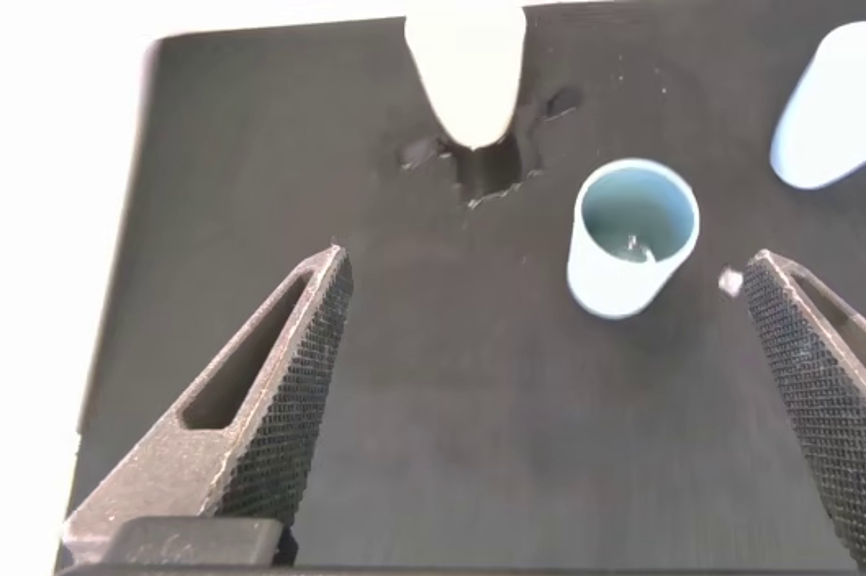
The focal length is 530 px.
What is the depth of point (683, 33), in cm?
47.2
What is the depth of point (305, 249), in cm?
42.1
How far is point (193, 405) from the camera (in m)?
0.08
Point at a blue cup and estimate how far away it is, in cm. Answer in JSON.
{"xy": [858, 100], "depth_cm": 32.4}
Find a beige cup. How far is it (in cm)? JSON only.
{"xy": [465, 66], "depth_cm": 36.9}
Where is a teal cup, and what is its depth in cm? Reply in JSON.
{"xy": [634, 234], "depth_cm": 39.6}
